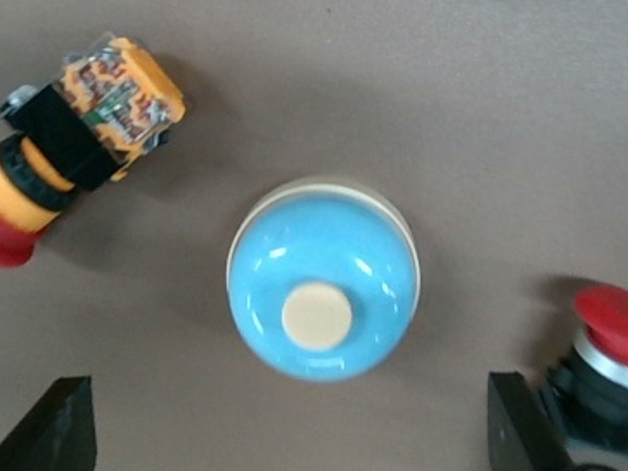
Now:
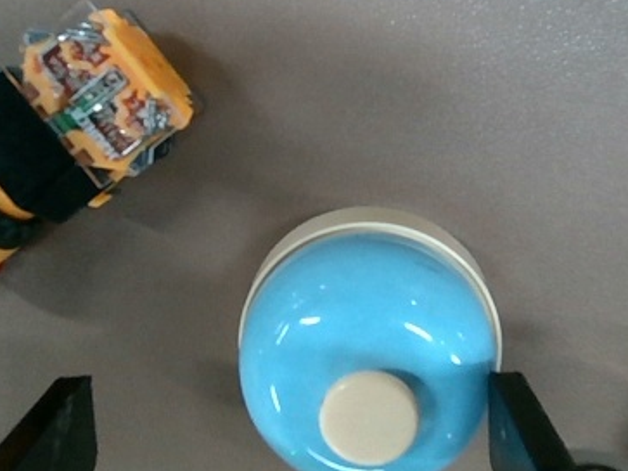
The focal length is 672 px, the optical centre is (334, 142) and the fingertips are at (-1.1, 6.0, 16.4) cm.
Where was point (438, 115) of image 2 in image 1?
[365, 108]
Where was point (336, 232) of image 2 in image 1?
[296, 193]
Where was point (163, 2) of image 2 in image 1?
[161, 31]
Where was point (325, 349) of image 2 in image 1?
[288, 272]
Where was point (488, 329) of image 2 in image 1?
[410, 264]
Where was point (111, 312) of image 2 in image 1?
[128, 263]
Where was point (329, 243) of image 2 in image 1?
[291, 200]
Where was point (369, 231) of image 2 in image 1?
[320, 192]
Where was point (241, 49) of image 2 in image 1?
[219, 63]
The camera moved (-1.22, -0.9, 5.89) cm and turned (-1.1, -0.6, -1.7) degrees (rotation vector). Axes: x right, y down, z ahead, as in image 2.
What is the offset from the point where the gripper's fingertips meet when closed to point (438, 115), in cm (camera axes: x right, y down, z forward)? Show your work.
Same point in image 1: (365, 108)
Lens distortion: small
With the camera's turn undone = (365, 108) rotated by (1.1, 0.6, 1.7) degrees = (373, 96)
Shift in x = 373 - 438 = -65 px
Pixels from centre = 373 - 334 = 39 px
Depth = (focal length * move right - pixels from centre * move ahead) / shift = (672 * (-1.22) - 39 * 5.89) / (-65) = (-819.84 - 229.71) / (-65) = -1049.55 / (-65) = 16.1 cm
Right of the camera = (x - centre x) * depth / focal length = (438 - 334) * 16.1 / 672 = 2.5 cm
Down from the camera = (y - centre y) * depth / focal length = (115 - 142) * 16.1 / 672 = -0.6 cm
Offset = (right, down, depth) - fingertips = (2.5, -0.6, 16.1) - (-1.1, 6.0, 16.4) = (3.6, -6.6, -0.3) cm
Between the fingers? no
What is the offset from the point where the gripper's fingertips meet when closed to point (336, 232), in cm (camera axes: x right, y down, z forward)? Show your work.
Same point in image 1: (296, 193)
Lens distortion: small
With the camera's turn undone = (296, 193) rotated by (1.1, 0.6, 1.7) degrees = (302, 179)
Shift in y = 179 - 232 = -53 px
Pixels from centre = 179 - 142 = 37 px
Depth = (focal length * move down - pixels from centre * move ahead) / shift = (672 * (-0.9) - 37 * 5.89) / (-53) = (-604.8 - 217.93) / (-53) = -822.73 / (-53) = 15.5 cm
Right of the camera = (x - centre x) * depth / focal length = (336 - 334) * 15.5 / 672 = 0.0 cm
Down from the camera = (y - centre y) * depth / focal length = (232 - 142) * 15.5 / 672 = 2.1 cm
Offset = (right, down, depth) - fingertips = (0.0, 2.1, 15.5) - (-1.1, 6.0, 16.4) = (1.1, -3.9, -0.9) cm
Between the fingers? no
